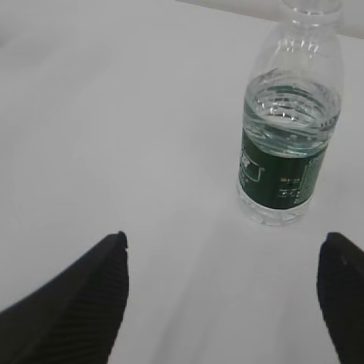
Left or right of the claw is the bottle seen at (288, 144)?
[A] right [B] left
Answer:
[A] right
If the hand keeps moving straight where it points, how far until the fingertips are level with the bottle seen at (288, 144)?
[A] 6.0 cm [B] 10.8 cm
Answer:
[B] 10.8 cm
